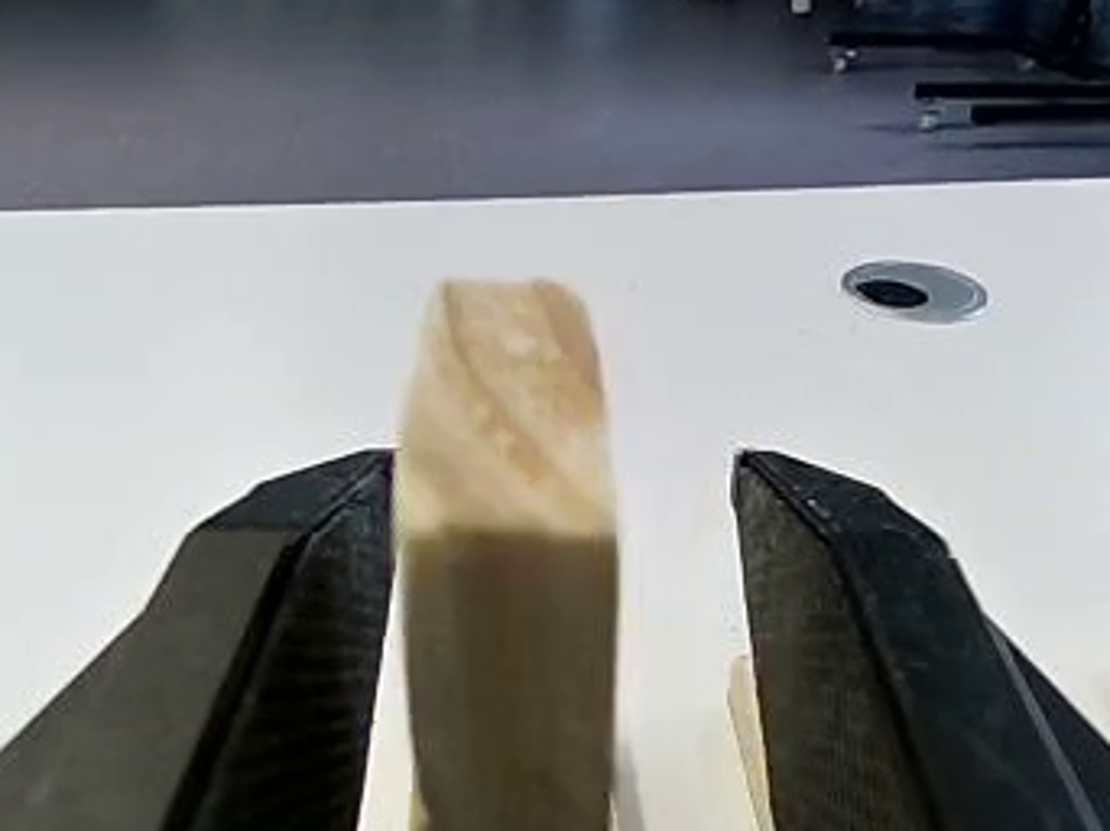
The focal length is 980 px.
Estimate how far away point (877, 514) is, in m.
0.08
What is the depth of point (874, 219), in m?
0.48
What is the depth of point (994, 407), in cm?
33.0
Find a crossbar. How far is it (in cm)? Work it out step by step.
Location: (507, 618)
Edges: (408, 698), (612, 688)
Size in the image = √((612 - 408)² + (698 - 688)²) = 204 px
Actual size ≈ 1.5 cm
Depth = focal length · actual size / size in the image = 980 · 1.5 / 204 = 7.2 cm
